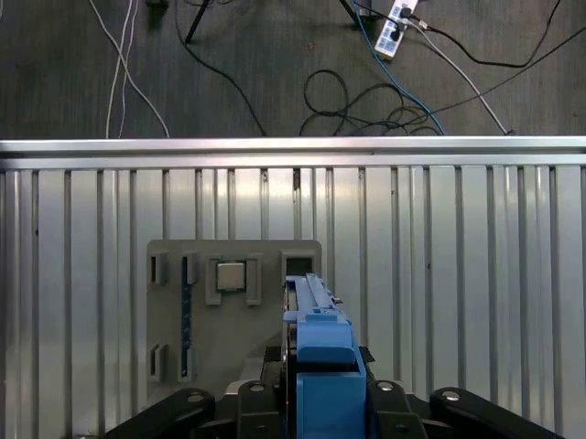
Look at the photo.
Let me know the depth of the point at x=339, y=100. Tell me briefly.
130.5 centimeters, roughly.
Estimate how far the fixture plate located at x=175, y=312 lies from the disk located at x=316, y=358 in the physical scene. Tell me briefly.
The distance is about 35.0 centimeters.
In terms of distance to the camera, which is greater: the fixture plate located at x=175, y=312 or the disk located at x=316, y=358? Tell me briefly.
The fixture plate is more distant.
